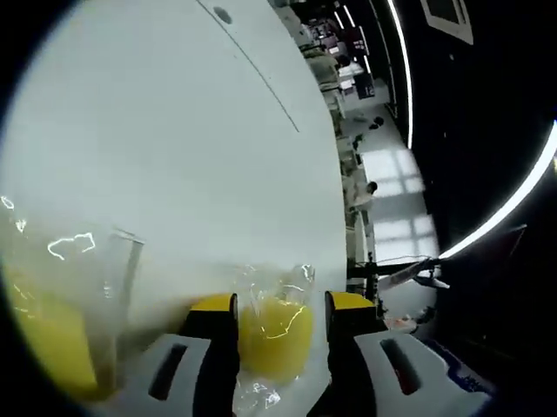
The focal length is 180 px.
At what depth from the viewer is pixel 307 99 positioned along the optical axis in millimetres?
463

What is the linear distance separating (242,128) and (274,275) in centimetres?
15.4

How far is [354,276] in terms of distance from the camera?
0.77 m

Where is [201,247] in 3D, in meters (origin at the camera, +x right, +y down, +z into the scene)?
(-0.052, 0.025, 0.110)

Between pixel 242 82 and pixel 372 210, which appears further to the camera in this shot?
pixel 372 210

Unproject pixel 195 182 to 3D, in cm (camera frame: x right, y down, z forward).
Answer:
(-5.8, -1.8, 11.2)

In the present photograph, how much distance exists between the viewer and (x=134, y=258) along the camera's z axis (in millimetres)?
68

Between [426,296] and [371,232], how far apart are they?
2.26 m

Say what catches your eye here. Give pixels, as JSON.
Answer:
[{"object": "small round dark insert", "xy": [223, 15]}]

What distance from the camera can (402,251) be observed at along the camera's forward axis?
3747 mm

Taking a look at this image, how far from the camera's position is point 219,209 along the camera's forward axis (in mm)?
130

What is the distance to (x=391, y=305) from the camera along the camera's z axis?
130.59 inches

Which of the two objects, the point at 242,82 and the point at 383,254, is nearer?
the point at 242,82

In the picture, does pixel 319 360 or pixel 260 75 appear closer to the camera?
pixel 260 75

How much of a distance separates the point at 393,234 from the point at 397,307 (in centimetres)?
179.7

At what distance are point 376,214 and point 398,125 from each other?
3.19 metres

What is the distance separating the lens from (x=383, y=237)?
405.4 cm

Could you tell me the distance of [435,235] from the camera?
3.44 m
